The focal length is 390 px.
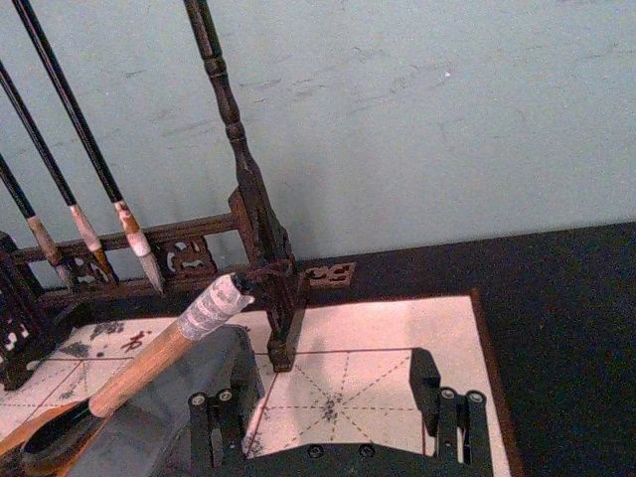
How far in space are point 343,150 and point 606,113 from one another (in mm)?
214

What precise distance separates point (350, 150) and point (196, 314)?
0.827 ft

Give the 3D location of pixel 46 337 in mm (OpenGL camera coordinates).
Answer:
(-255, -94, -368)

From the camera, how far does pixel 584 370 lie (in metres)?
0.227

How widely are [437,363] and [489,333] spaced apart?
0.148 feet

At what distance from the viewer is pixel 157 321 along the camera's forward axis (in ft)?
1.253

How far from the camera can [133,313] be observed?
0.406 metres

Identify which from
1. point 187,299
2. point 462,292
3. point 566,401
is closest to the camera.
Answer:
point 566,401

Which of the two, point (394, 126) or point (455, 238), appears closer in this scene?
point (394, 126)

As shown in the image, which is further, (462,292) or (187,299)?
(187,299)

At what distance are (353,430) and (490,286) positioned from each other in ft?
0.530

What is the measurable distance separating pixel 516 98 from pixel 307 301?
9.59 inches

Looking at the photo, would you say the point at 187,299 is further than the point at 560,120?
Yes

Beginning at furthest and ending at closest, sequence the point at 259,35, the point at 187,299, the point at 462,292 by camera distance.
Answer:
the point at 187,299 > the point at 259,35 > the point at 462,292

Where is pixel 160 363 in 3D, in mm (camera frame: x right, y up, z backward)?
(-67, -54, -168)

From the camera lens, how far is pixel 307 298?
35.6cm

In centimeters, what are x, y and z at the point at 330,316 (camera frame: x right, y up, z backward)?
(1.2, -6.4, -32.5)

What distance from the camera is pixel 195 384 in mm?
202

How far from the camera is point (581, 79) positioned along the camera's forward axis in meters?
0.301

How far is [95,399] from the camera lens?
0.623 ft

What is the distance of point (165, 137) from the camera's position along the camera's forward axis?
0.395m

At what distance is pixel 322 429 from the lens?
23.2cm
